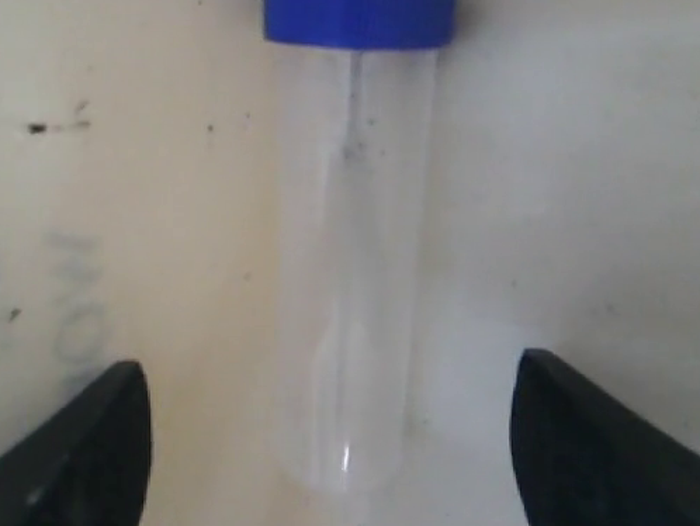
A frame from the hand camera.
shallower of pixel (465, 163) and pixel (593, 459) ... pixel (593, 459)
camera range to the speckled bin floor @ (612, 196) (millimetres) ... 115
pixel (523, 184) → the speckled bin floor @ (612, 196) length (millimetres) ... 14
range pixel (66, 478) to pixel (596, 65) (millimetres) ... 95
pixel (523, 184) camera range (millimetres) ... 121
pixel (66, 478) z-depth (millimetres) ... 80
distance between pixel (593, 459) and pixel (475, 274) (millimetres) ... 46
